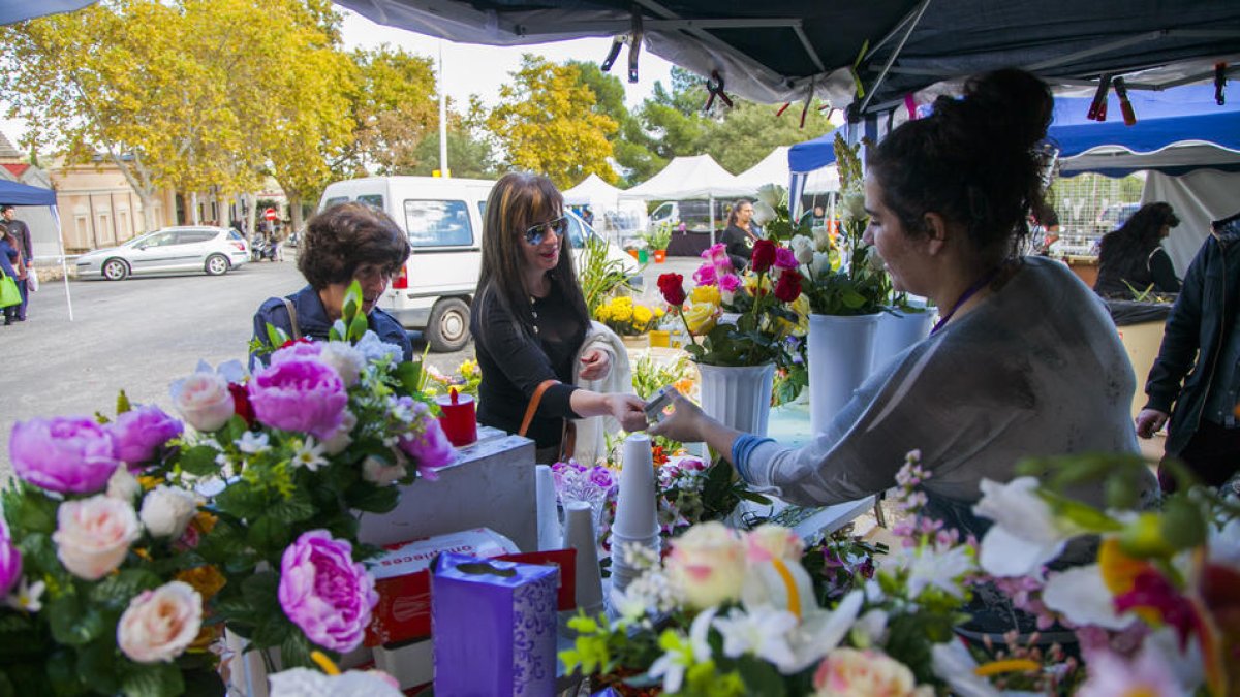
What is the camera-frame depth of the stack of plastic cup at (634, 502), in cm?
134.5
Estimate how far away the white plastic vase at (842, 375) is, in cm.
207.2
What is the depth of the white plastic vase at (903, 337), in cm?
243.6
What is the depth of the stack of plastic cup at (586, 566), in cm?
126.1
